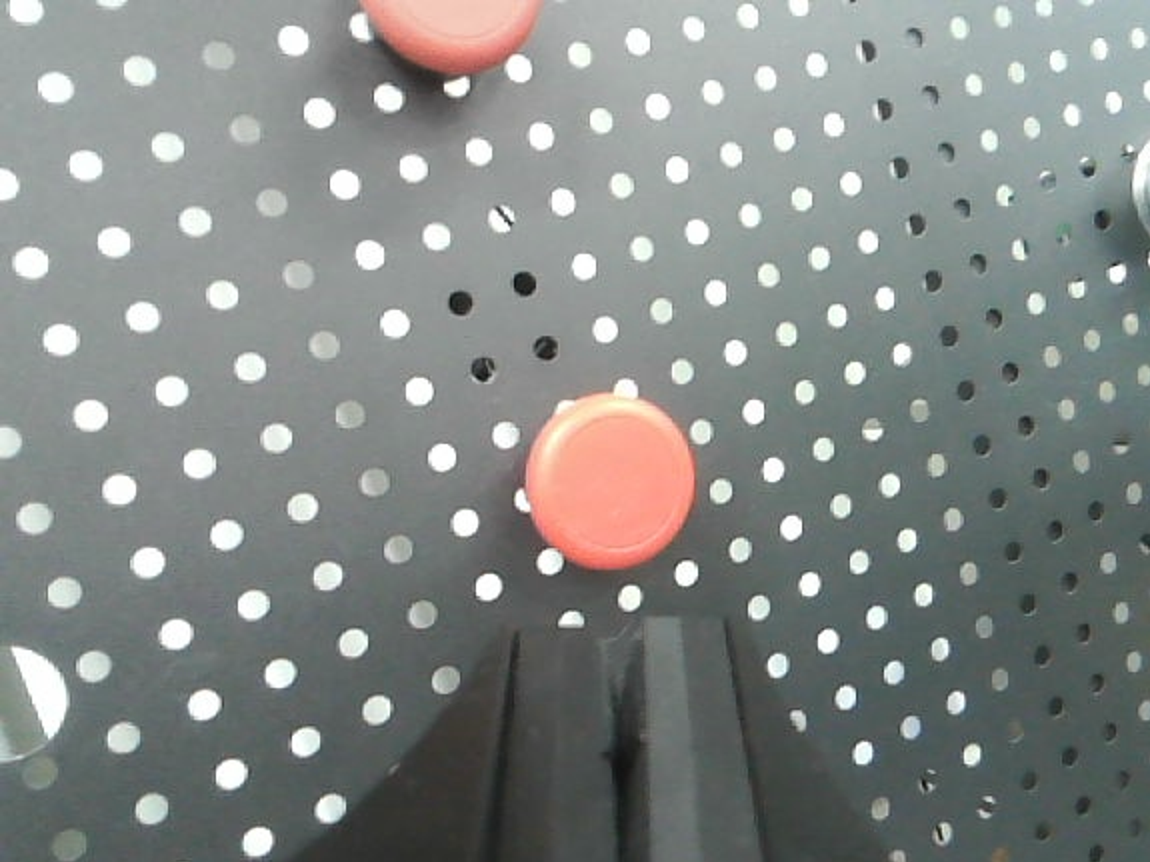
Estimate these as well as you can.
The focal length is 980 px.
how far is the pegboard @ [241, 399] from the red button @ [609, 483] in real life
Measure in m. Round it. Answer: Approximately 0.08 m
distance camera the pegboard @ [241, 399]
Measure in m. Round it. Answer: Approximately 0.22 m
How wide does the red button @ [609, 483] measure in m? Round it. Answer: Approximately 0.04 m
